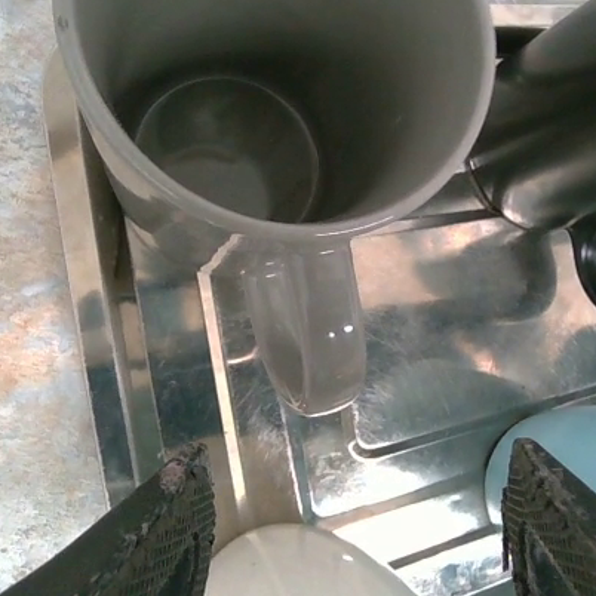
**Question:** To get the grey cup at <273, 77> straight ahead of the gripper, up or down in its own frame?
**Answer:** up

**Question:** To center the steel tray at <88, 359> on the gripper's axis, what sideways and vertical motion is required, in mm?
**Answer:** left 88 millimetres, down 39 millimetres

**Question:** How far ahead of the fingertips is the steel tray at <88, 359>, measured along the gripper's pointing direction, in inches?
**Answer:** around 3.3 inches

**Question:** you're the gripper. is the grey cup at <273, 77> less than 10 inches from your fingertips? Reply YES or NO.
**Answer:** YES

